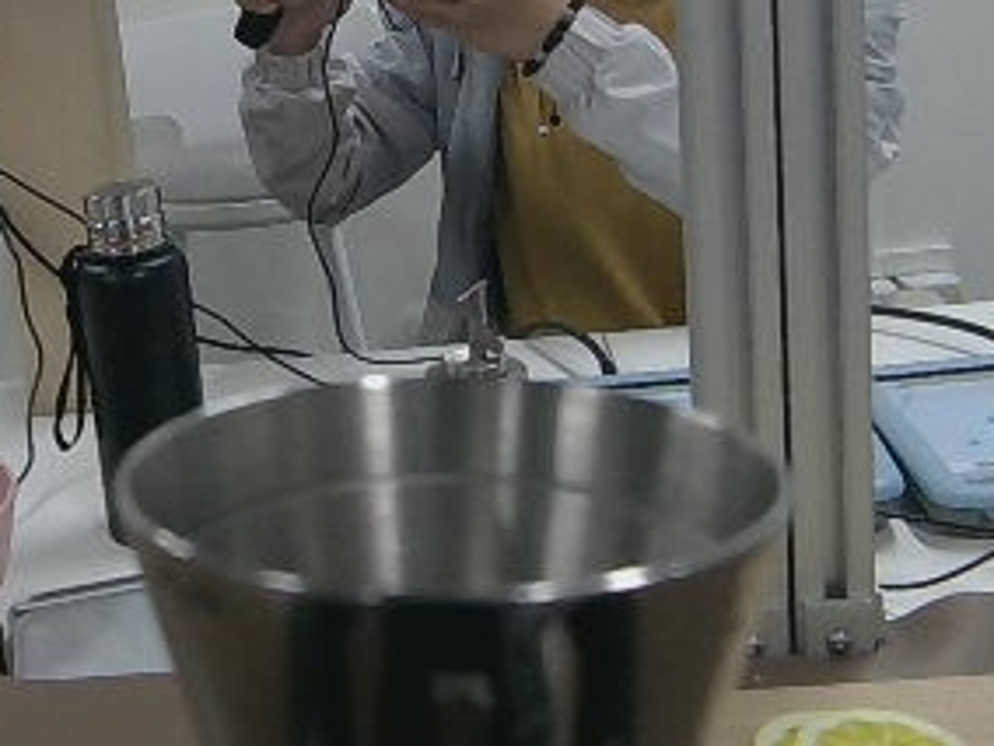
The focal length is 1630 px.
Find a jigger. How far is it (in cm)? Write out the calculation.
Location: (446, 600)
Endpoints: (187, 691), (715, 691)
Size in the image = 715 − 187 = 528 px
Real size ≈ 5.8 cm
Distance = focal length × real size ÷ size in the image = 1630 × 5.8 ÷ 528 = 17.9 cm
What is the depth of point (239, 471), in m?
0.230
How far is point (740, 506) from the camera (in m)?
0.203
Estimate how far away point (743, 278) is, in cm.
58.6
